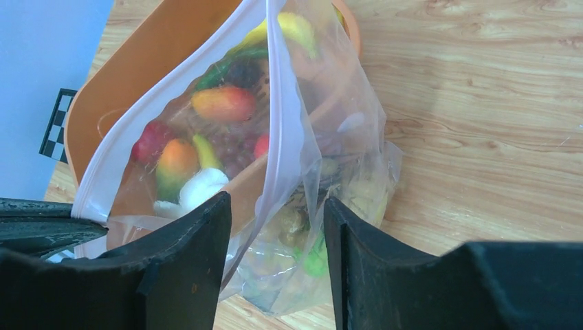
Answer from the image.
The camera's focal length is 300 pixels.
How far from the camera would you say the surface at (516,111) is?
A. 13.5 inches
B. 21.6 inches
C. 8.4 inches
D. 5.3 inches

A

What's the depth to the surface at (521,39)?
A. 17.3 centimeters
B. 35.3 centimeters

B

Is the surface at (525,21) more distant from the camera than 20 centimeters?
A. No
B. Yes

B

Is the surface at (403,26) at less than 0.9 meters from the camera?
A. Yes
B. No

A

